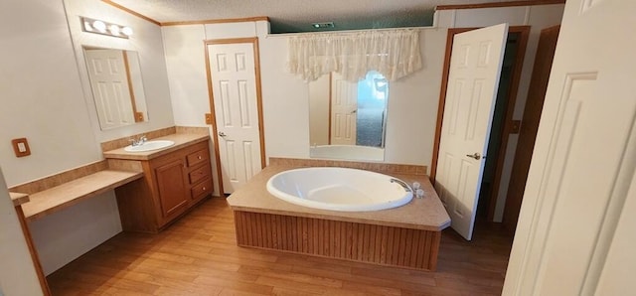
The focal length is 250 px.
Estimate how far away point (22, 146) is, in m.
1.861
